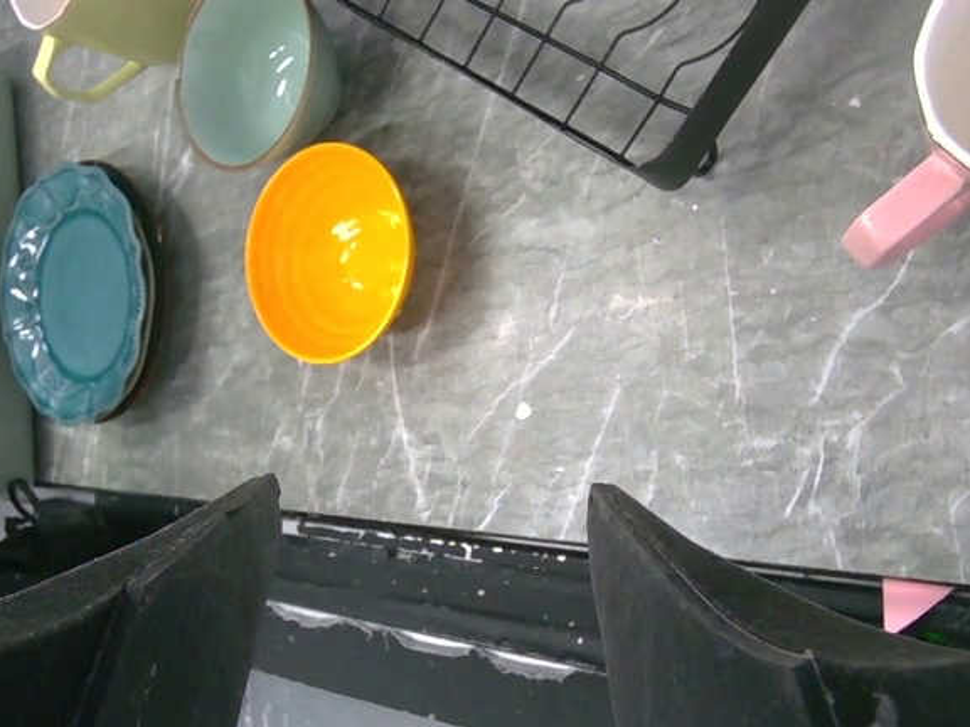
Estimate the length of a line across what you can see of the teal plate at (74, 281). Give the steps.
Real span ≈ 20.3 cm
Edge pixels: (65, 423), (84, 166)
Span in pixels = √((84 − 65)² + (423 − 166)²) = 258 px
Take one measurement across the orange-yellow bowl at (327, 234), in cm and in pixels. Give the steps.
Real span ≈ 12.6 cm
Edge pixels: (329, 143), (329, 362)
Span in pixels = 362 − 143 = 219 px
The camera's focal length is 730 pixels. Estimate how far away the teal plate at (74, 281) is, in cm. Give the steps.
Depth = focal length × real span / span in pixels = 730 × 20.3 / 258 = 57.4 cm
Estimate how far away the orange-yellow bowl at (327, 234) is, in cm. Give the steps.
Depth = focal length × real span / span in pixels = 730 × 12.6 / 219 = 42.0 cm
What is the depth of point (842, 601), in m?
0.336
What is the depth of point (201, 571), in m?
0.104
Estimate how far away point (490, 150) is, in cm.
41.8
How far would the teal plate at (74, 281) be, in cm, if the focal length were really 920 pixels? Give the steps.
Depth = focal length × real span / span in pixels = 920 × 20.3 / 258 = 72.4 cm
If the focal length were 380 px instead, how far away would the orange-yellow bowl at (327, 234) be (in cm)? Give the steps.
Depth = focal length × real span / span in pixels = 380 × 12.6 / 219 = 21.9 cm
